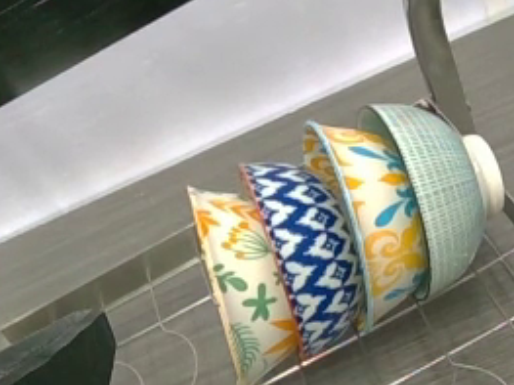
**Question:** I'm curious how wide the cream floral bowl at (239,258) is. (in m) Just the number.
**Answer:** 0.034

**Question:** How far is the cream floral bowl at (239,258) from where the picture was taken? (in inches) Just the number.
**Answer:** 14.9

